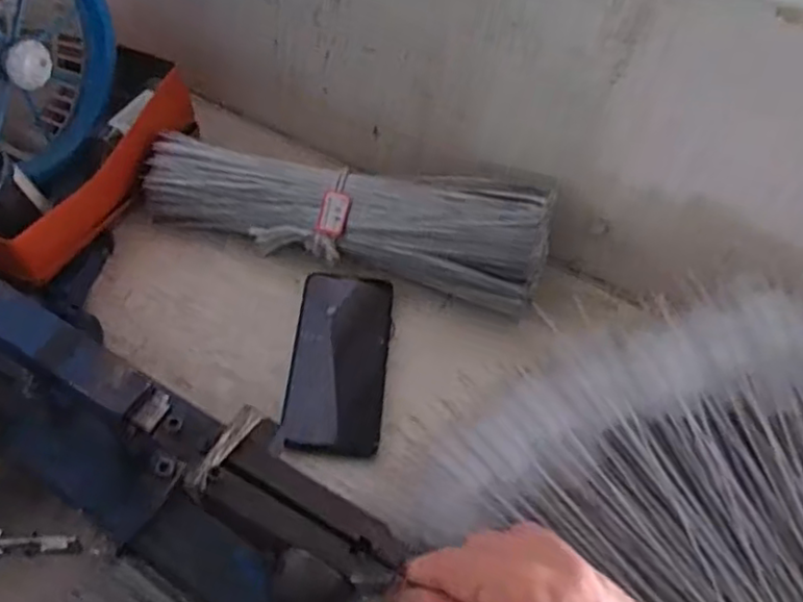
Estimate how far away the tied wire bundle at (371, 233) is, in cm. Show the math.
Opposite edges: (143, 189), (546, 256)
Actual span across the line of sight ≈ 36.2 cm
Span in pixels = √((546 - 143)² + (256 - 189)²) = 409 px
Focal length ≈ 690 px
Depth = focal length × actual span / span in pixels = 690 × 36.2 / 409 = 61.1 cm
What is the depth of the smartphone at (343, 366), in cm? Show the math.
Opposite edges: (349, 276), (326, 456)
Actual span across the line of sight ≈ 15.1 cm
Span in pixels = √((349 - 326)² + (456 - 276)²) = 181 px
Depth = focal length × actual span / span in pixels = 690 × 15.1 / 181 = 57.6 cm
